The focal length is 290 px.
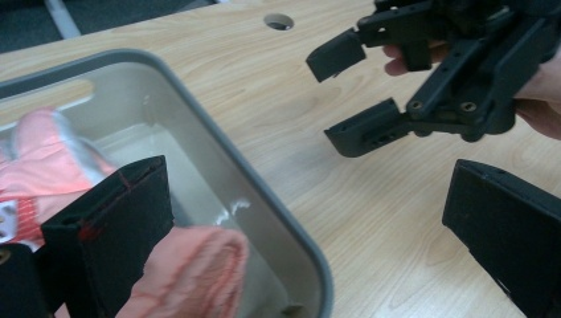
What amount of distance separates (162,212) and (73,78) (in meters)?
0.22

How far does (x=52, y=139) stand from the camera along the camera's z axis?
168mm

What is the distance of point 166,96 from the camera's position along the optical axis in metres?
0.27

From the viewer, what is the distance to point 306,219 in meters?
0.28

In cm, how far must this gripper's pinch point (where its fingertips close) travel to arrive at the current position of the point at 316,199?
18.7

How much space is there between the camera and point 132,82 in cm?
26.8

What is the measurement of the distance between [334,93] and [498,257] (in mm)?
338

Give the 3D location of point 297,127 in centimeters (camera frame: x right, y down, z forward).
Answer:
(2.0, -3.8, 34.6)

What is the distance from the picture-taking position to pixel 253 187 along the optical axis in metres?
0.20

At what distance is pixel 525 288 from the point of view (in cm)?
6.7

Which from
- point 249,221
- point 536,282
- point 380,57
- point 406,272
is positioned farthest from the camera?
point 380,57

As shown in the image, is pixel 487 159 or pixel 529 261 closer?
pixel 529 261

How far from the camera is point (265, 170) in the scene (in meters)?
0.30

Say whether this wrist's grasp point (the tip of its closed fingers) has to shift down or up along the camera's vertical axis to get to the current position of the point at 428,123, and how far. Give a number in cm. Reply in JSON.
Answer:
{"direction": "up", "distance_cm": 2.5}

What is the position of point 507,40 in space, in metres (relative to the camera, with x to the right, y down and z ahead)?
(0.104, -0.054, 0.131)

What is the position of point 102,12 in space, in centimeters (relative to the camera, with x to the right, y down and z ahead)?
(-85.3, -70.3, 136.5)

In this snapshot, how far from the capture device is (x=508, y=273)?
71mm

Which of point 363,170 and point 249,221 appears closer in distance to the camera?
point 249,221

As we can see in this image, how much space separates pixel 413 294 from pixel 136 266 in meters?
0.26

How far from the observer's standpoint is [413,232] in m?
0.29

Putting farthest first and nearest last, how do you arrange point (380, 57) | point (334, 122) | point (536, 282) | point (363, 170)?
point (380, 57) → point (334, 122) → point (363, 170) → point (536, 282)

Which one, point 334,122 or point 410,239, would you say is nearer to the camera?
point 410,239

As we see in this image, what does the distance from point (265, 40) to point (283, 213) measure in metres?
0.33

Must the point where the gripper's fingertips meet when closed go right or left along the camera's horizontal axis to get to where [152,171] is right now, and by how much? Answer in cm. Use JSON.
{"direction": "left", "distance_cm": 4.5}

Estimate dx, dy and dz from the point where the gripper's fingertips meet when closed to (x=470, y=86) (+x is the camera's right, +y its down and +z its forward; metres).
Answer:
(0.079, -0.041, 0.020)

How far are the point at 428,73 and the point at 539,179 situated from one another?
204mm

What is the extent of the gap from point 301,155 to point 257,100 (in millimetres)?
95
